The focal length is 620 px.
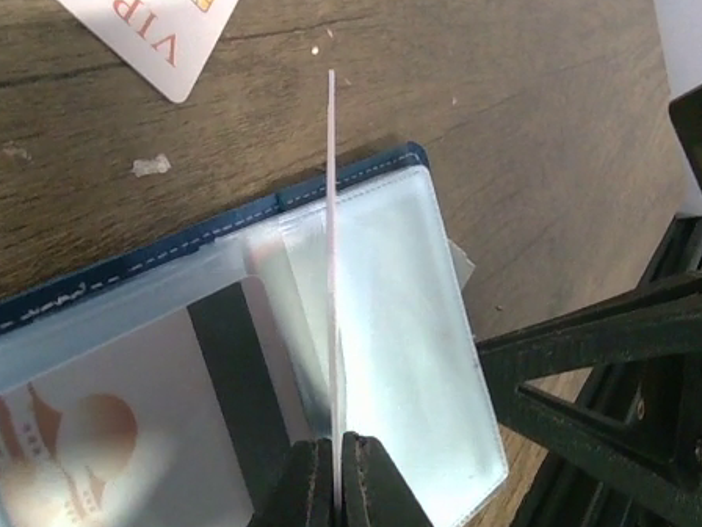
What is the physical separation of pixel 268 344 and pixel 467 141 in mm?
124

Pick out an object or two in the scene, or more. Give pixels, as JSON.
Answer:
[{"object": "white credit card", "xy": [332, 262]}]

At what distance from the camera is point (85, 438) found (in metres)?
0.094

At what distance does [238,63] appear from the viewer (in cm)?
13.7

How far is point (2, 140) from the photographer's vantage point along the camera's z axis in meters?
0.096

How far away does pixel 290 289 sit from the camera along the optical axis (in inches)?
5.18

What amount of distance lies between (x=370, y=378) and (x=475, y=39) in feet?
0.479

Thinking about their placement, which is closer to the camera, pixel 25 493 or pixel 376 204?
pixel 25 493

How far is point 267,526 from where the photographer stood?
0.214 feet

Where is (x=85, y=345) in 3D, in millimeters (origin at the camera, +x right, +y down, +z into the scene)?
(-42, 13, 95)

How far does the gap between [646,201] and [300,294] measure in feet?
1.109

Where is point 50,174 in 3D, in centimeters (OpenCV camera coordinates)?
(-5.1, -1.5, 10.2)

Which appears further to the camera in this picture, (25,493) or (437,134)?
(437,134)

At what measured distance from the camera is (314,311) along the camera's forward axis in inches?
5.36

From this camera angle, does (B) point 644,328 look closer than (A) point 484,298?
Yes

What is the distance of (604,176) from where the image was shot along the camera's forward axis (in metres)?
0.334

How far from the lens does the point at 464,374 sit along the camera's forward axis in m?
0.165
